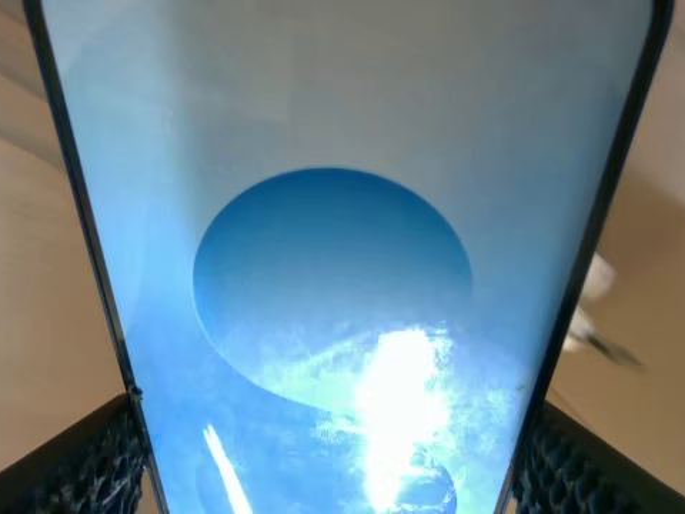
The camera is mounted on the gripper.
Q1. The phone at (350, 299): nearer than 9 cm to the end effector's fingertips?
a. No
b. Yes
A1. b

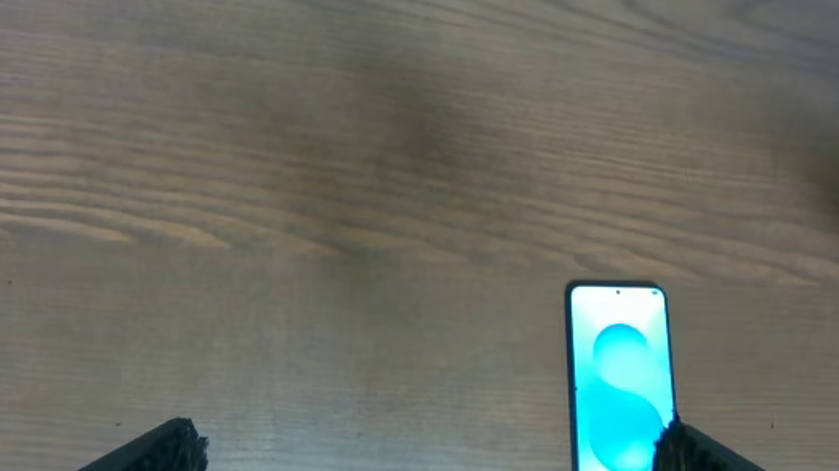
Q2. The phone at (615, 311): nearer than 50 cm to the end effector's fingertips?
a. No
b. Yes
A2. b

